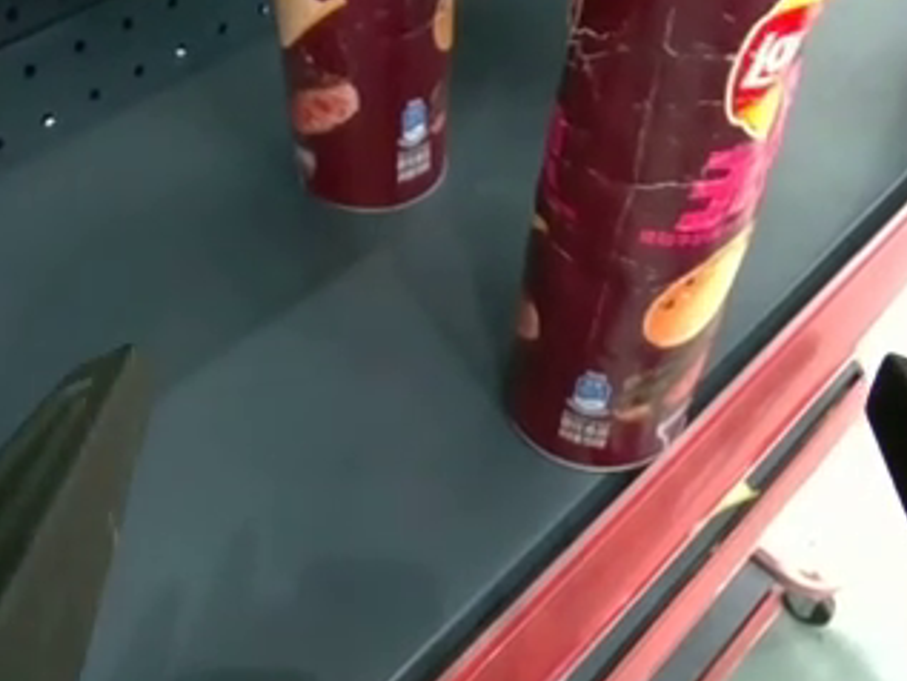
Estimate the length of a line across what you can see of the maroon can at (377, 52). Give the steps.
True size: about 6.2 cm
Opposite edges: (284, 52), (450, 52)
Size in the image = 450 - 284 = 166 px
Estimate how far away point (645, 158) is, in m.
0.224
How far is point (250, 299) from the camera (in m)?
0.368
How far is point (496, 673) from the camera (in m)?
0.294
